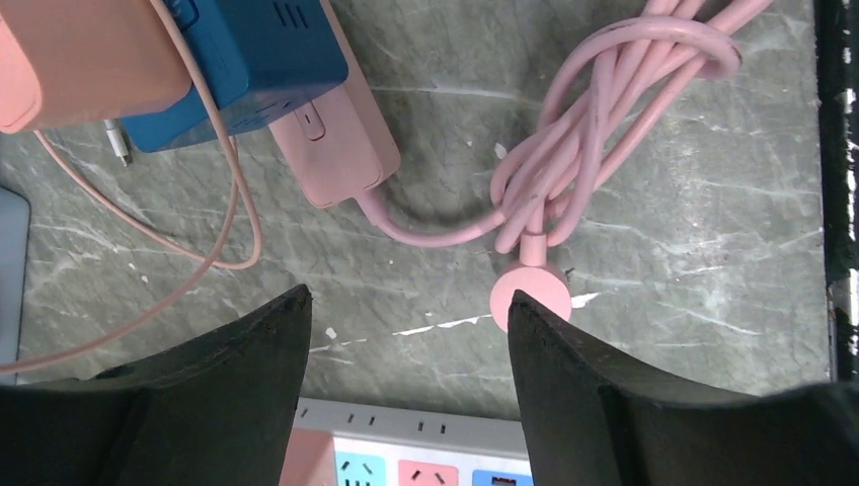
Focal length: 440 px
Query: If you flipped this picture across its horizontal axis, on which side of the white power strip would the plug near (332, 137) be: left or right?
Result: Left
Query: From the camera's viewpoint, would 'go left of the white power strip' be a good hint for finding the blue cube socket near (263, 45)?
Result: Yes
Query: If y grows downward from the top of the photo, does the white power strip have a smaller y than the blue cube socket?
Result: No
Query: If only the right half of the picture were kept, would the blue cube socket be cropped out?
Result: Yes
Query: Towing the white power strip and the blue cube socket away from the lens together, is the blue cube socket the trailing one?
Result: Yes
